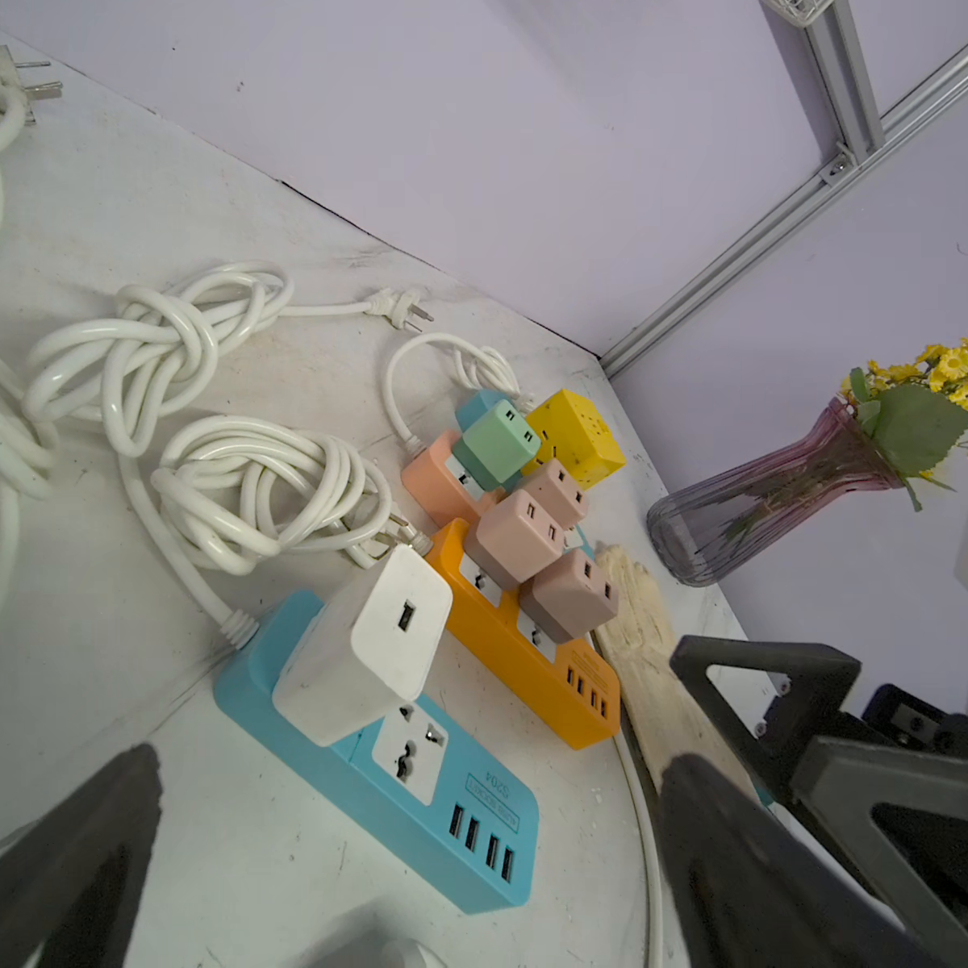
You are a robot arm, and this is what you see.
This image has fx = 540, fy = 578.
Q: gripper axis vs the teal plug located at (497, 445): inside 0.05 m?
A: nope
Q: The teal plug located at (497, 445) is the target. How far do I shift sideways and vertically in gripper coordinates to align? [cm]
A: To line the gripper up with the teal plug located at (497, 445) in its own frame, it should move 5 cm to the right and 6 cm down.
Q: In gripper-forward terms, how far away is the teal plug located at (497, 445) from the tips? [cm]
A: Roughly 27 cm.
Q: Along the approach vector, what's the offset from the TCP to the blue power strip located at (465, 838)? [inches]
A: 3 in.
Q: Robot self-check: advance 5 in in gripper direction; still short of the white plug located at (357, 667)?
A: nope
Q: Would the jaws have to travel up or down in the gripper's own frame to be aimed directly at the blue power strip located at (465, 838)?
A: It's down in the gripper's frame.
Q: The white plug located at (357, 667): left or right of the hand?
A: Pretty sure it's left.
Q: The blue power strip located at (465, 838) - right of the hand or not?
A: yep
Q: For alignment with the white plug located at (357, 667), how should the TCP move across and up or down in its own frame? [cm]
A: Move the gripper 2 cm to the left and 4 cm down.
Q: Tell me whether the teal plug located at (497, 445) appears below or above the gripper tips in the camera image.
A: In the camera image, the teal plug located at (497, 445) is above the gripper tips.
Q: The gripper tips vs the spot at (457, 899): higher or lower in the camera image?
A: The gripper tips are higher in the camera image.
